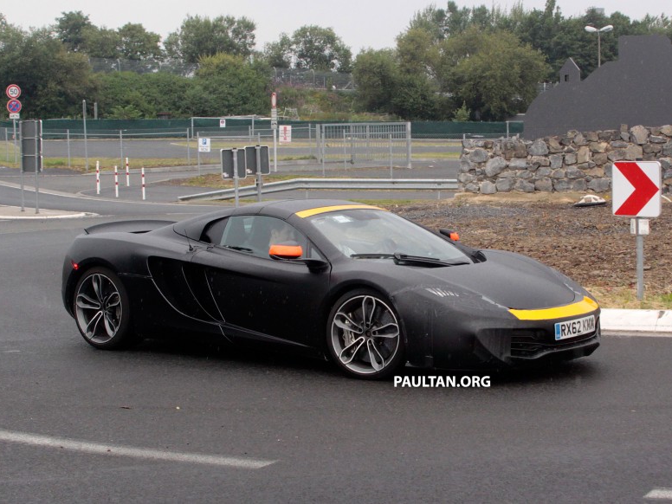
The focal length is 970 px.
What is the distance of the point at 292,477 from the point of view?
4.91 meters

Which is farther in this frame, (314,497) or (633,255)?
(633,255)

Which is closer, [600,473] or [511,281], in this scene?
[600,473]

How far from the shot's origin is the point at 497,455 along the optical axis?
5183mm

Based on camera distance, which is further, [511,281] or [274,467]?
[511,281]

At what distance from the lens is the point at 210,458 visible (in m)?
5.25

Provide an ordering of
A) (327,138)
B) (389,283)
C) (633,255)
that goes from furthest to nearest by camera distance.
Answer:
(327,138) > (633,255) > (389,283)

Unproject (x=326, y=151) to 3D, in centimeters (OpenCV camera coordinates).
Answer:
(-47, -470, 4569)

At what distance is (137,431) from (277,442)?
0.91 metres

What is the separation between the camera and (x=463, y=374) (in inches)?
274

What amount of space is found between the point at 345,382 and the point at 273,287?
3.07 feet

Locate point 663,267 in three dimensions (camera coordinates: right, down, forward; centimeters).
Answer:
(399, 18, 1181)

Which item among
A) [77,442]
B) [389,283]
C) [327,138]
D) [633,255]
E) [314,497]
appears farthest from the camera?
[327,138]

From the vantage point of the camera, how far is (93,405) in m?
6.47

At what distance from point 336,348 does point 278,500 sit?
8.00 ft

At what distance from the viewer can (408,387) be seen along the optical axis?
6.73 metres

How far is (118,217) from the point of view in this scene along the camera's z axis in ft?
81.4

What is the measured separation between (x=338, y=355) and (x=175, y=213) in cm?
1952

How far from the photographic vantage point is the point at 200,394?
22.0 feet

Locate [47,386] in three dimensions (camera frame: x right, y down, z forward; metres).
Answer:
(-2.08, 0.97, 7.03)

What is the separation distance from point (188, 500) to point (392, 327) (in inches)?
97.2

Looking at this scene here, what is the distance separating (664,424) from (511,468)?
1.31 meters

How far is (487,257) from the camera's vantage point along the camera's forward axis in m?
7.74
